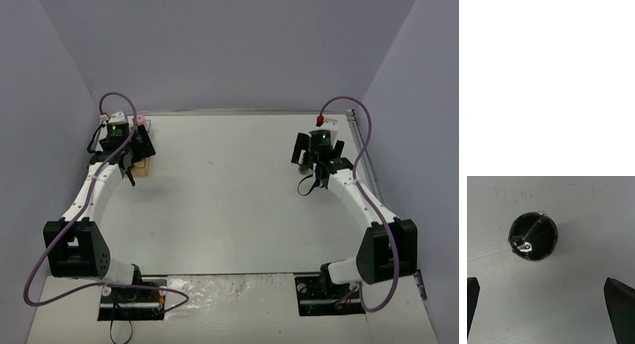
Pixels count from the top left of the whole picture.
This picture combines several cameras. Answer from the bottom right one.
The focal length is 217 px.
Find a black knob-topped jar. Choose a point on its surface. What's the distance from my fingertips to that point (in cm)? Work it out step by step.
Where the fingertips would meet: at (540, 282), depth: about 14.9 cm
Black knob-topped jar: at (533, 237), depth: about 17.4 cm
Forward = object depth - fingertip depth = 17.4 - 14.9 = 2.5 cm
Right of the fingertips: about -0.5 cm
Down from the fingertips: about -3.3 cm
Distance = sqrt(forward^2 + right^2 + down^2) = sqrt(2.5^2 + (-0.5)^2 + (-3.3)^2) = 4.2 cm
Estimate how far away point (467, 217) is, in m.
0.280
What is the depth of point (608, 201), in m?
0.282
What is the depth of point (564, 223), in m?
0.281
